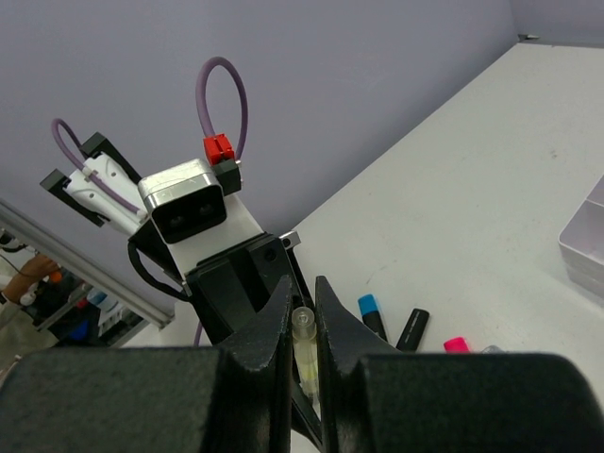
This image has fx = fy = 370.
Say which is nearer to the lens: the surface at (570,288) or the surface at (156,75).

The surface at (570,288).

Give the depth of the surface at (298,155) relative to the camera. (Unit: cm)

79.6 cm.

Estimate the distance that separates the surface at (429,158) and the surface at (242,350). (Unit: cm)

70.7 cm.

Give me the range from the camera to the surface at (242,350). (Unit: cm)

7.8 cm.

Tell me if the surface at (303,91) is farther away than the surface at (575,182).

Yes.

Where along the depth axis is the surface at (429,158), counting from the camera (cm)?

71.8 cm.

